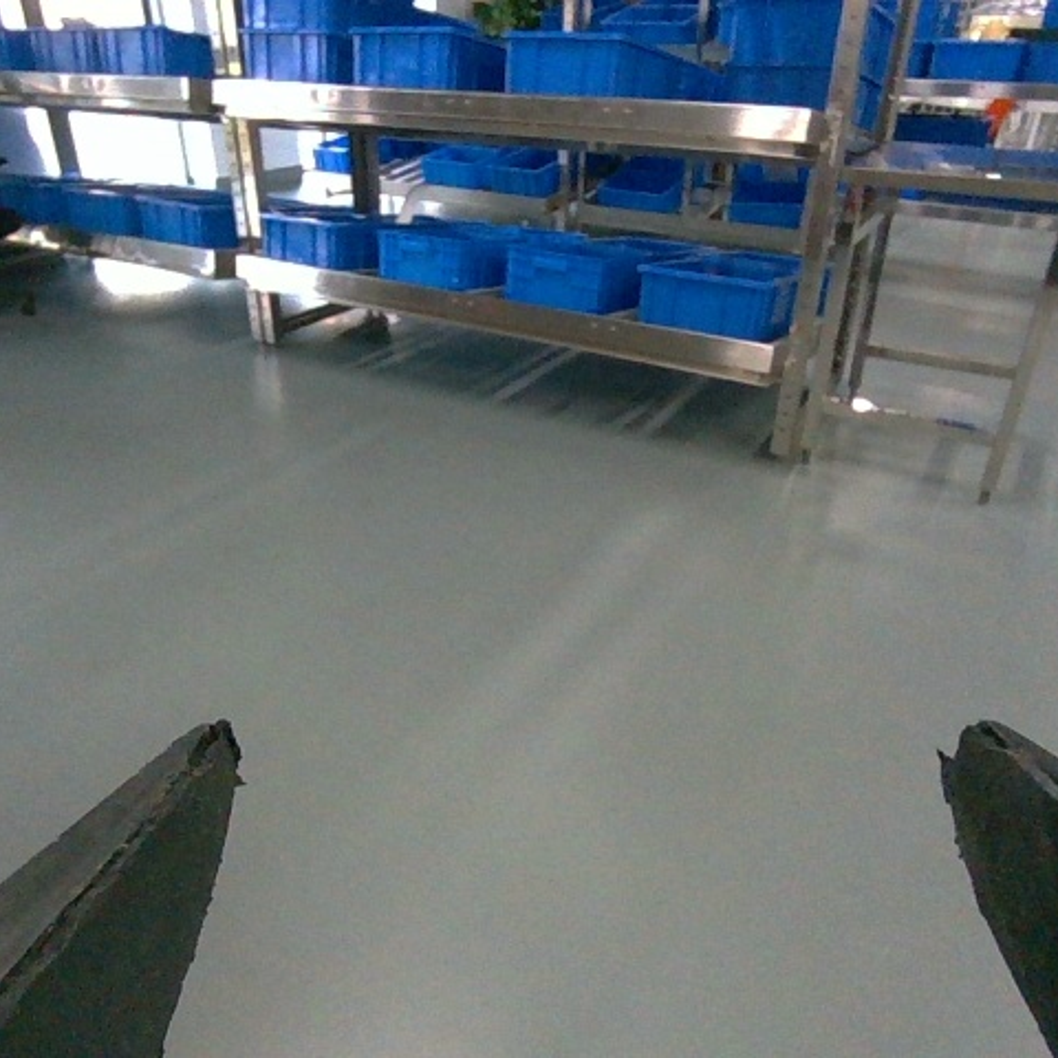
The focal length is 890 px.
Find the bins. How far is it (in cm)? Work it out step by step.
Location: (724, 292)
Edge pixels: (640, 296), (794, 296)
Size in the image = 794 - 640 = 154 px
Physical size ≈ 40.0 cm
Distance from the camera = focal length · physical size / size in the image = 890 · 40.0 / 154 = 231.2 cm
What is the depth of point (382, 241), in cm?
266.1
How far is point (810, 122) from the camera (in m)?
1.94
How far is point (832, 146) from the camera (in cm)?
202.9
